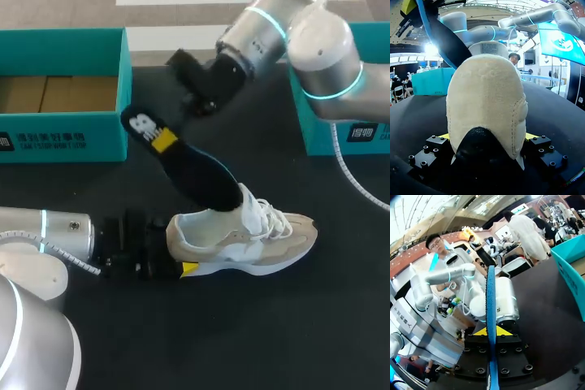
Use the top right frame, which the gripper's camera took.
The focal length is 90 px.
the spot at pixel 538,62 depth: 398.5 centimetres
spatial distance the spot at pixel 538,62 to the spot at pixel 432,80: 520.5 centimetres
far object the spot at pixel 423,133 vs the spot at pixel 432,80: the spot at pixel 432,80
